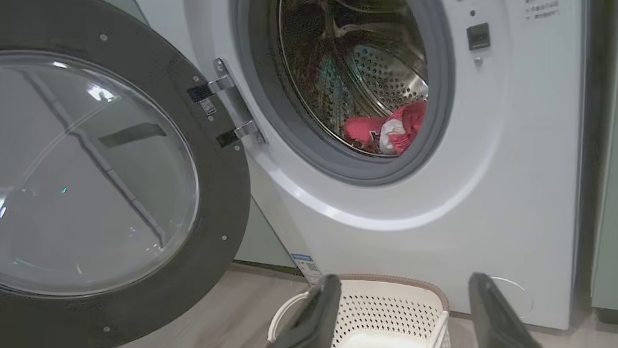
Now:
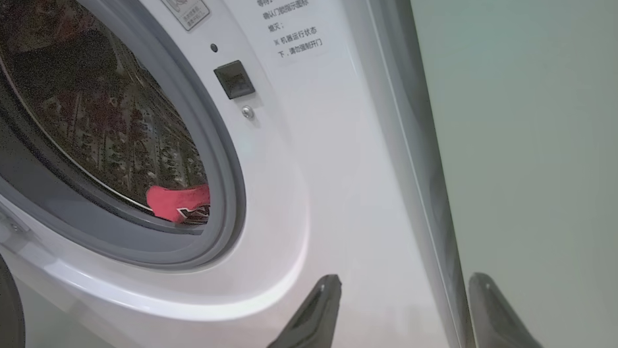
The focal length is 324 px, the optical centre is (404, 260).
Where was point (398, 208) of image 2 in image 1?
[572, 142]
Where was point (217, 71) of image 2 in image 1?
[468, 29]
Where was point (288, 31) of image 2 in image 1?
[538, 3]
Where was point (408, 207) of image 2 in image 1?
[580, 142]
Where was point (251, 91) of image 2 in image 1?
[487, 45]
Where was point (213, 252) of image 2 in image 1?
[400, 173]
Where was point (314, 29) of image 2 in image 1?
[557, 2]
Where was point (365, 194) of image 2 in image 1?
[550, 128]
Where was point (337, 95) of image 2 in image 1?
[557, 50]
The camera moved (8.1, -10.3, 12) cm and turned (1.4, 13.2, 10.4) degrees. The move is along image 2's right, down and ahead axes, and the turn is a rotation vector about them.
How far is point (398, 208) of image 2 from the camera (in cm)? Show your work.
In image 1: (572, 142)
Lens distortion: small
Without the rotation = (572, 142) rotated by (-1.4, -13.2, -10.4) degrees = (465, 140)
Parallax in y = 140 − 208 = -68 px
Pixels from centre = 140 − 260 = -120 px
Depth = (focal length × move down − pixels from centre × move ahead) / parallax = (324 × (-10.3) − (-120) × 12) / (-68) = (-3337.2 − (-1440)) / (-68) = -1897.2 / (-68) = 27.9 cm
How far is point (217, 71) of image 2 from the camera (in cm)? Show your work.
In image 1: (468, 29)
Lens distortion: small
Without the rotation = (468, 29) rotated by (-1.4, -13.2, -10.4) degrees = (352, 41)
Parallax in x = 352 − 217 = 135 px
Pixels from centre = 352 − 404 = -52 px
Depth = (focal length × move right − pixels from centre × move ahead) / parallax = (324 × 8.1 − (-52) × 12) / 135 = (2624.4 − (-624)) / 135 = 3248.4 / 135 = 24.1 cm
